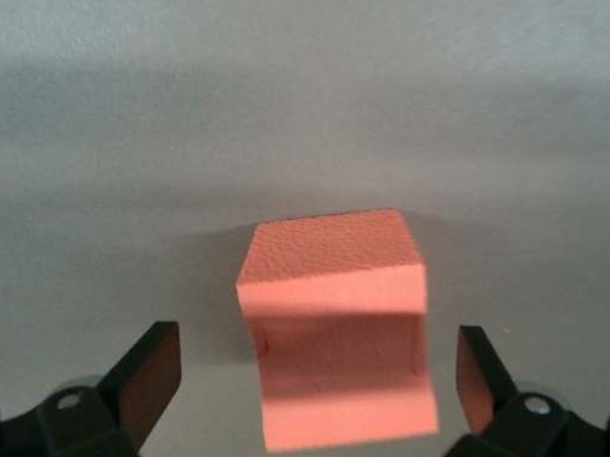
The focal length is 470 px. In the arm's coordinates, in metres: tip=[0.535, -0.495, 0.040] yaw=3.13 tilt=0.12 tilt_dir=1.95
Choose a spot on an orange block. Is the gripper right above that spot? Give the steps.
Orange block: at (335, 344)
Where the gripper would land: (319, 352)
Gap right in the image ≈ 0.006 m
Gap up in the image ≈ 0.012 m
Image right, in the arm's axes = (cos(yaw), sin(yaw)) = (cos(3.13), sin(3.13)) = (-1.000, 0.012)
Image up, in the arm's axes = (-sin(yaw), cos(yaw)) = (-0.012, -1.000)
Move = gap right × image right + gap up × image up = 0.006 × (-1.000, 0.012) + 0.012 × (-0.012, -1.000) = (-0.006, -0.012) m
New position = tip + move = (0.535, -0.495) + (-0.006, -0.012) = (0.529, -0.507) m
Distance to move = √((-0.006)² + (-0.012)²) = 0.013 m
Lined up (within 0.02 m)? 0.013 < 0.02, so yes
